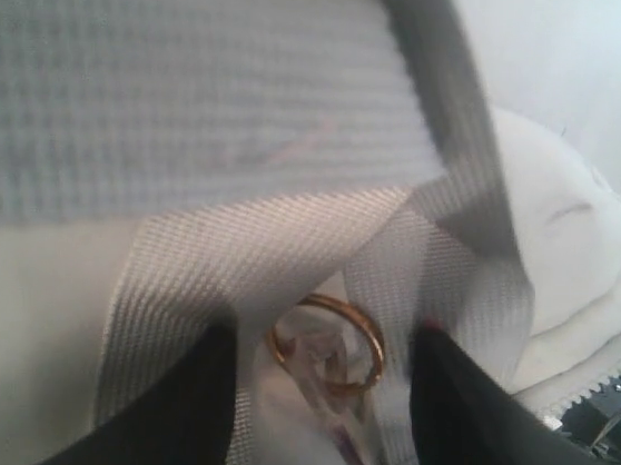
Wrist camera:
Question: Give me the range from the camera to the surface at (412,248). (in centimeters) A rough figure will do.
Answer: Approximately 12 cm.

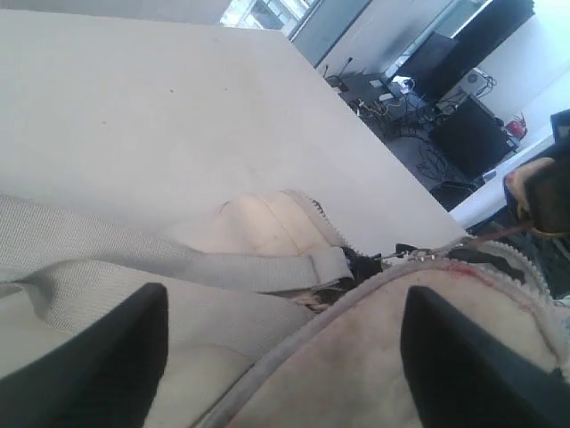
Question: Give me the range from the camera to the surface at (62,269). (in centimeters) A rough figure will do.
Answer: Approximately 24 cm.

